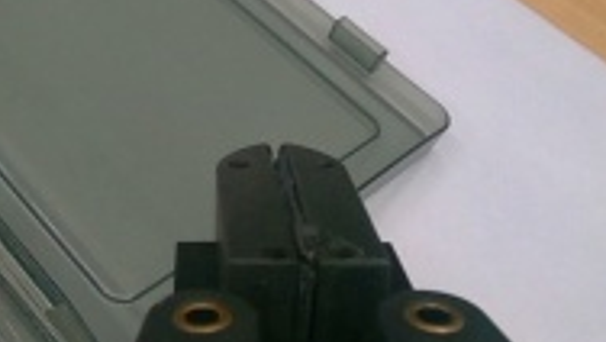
The distance between the lens and pixel (275, 20) is 243 mm.
The vector from pixel (275, 20) to pixel (556, 198) has a length of 107 mm.
Measured point to point, pixel (459, 98) and pixel (117, 30) are 117 mm apart.
From the camera's viewpoint, the closer of pixel (117, 30) and pixel (330, 8) is pixel (117, 30).
Pixel (191, 140) has a depth from the camera of 206 mm.
